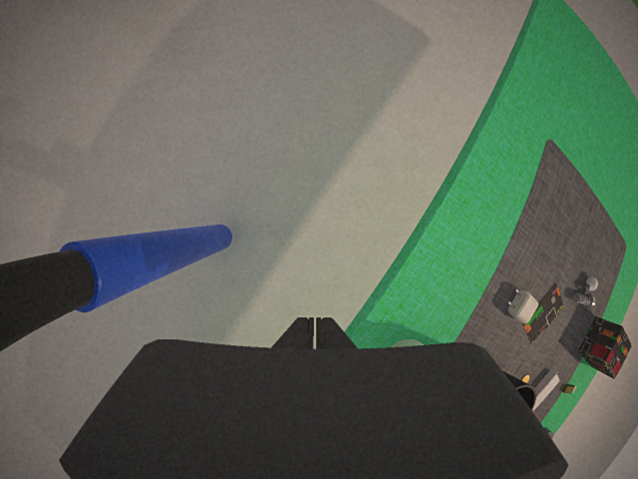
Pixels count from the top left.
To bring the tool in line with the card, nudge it right.
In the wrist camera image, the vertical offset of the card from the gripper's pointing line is 128mm down.
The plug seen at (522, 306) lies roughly 321mm from the fingertips.
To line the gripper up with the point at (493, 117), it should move 229mm right and 137mm up.
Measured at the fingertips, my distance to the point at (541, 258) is 374mm.
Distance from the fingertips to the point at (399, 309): 217mm.
